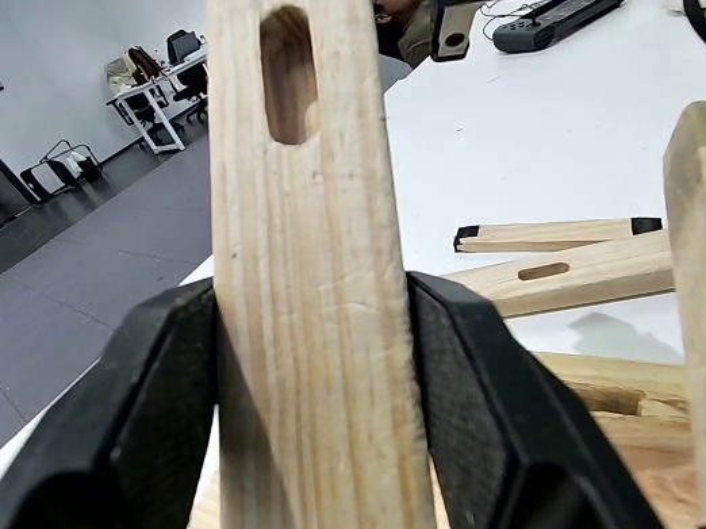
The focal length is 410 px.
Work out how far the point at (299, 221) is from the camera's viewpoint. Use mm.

Estimated at 87 mm.

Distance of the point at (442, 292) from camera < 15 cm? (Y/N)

Y.

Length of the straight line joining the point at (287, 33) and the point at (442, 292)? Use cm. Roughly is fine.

8 cm or so.

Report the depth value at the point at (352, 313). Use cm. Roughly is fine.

Roughly 8 cm.

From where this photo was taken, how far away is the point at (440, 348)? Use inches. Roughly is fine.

The camera is 3 in from the point at (440, 348).

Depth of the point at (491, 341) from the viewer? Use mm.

64 mm or so.

